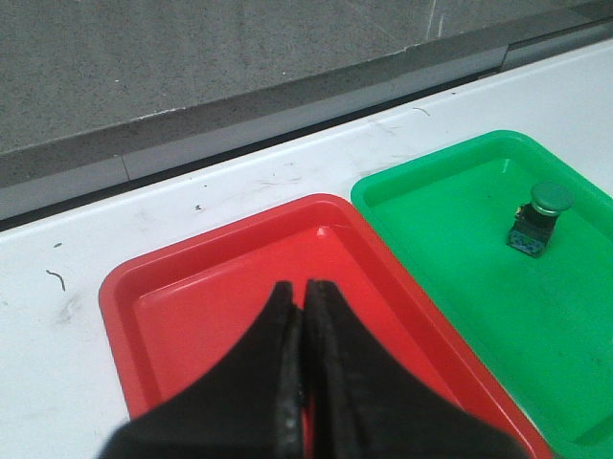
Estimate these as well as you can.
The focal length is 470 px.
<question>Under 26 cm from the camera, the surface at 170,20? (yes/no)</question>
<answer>No</answer>
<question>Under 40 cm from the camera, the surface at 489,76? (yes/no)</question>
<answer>No</answer>
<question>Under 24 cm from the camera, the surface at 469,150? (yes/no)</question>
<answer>No</answer>
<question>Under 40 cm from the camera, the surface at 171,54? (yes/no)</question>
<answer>No</answer>
